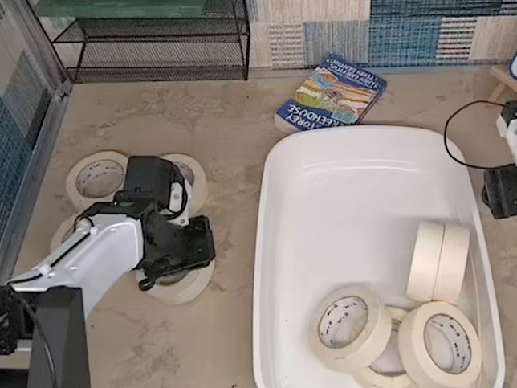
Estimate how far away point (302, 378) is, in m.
0.846
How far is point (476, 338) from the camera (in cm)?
85.6
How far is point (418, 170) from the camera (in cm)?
106.3
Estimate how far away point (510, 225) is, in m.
1.014
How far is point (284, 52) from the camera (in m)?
1.242
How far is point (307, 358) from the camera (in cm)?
85.6
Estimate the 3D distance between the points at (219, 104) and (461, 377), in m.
0.664
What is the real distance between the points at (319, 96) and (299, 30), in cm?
14.5
